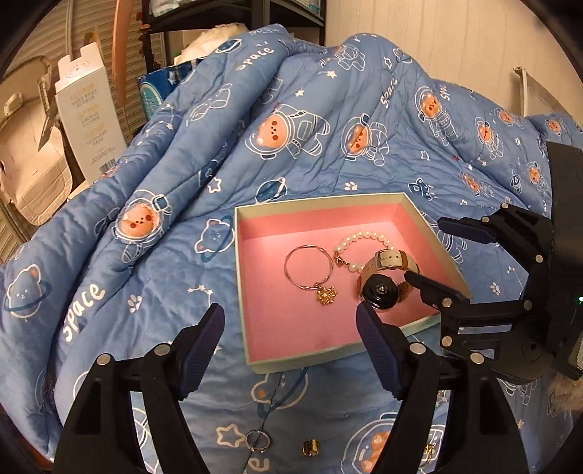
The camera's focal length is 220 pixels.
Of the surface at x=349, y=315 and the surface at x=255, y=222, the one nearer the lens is the surface at x=349, y=315.
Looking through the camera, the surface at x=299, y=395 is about 5.8in away.
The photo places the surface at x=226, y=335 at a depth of 7.0in.
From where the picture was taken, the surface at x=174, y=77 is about 12.1in away.
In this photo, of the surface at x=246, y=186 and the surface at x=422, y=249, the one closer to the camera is the surface at x=422, y=249.
